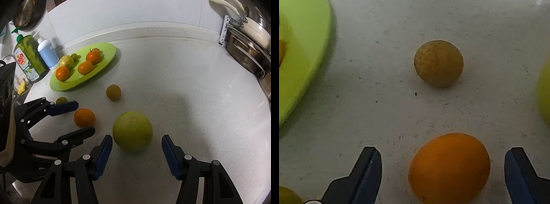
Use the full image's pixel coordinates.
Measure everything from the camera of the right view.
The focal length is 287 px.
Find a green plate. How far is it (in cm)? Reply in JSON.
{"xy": [306, 10], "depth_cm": 19.1}
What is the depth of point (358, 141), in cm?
14.4
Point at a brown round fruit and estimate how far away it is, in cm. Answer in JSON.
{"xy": [438, 63], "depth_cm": 15.4}
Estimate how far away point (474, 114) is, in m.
0.16
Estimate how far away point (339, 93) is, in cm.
16.5
